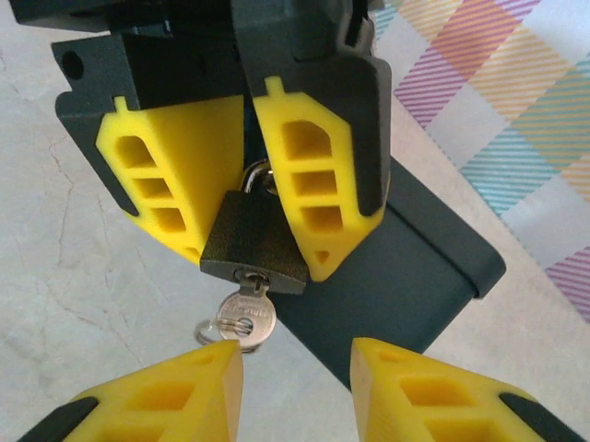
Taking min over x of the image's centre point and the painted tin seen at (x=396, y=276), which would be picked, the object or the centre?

the centre

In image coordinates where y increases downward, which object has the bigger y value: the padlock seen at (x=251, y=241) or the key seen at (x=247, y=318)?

the key

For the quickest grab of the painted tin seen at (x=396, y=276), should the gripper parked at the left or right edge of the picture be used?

right

